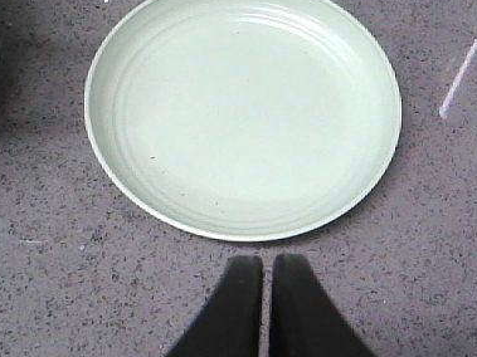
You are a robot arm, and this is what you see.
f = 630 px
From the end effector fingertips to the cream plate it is 0.299 m.
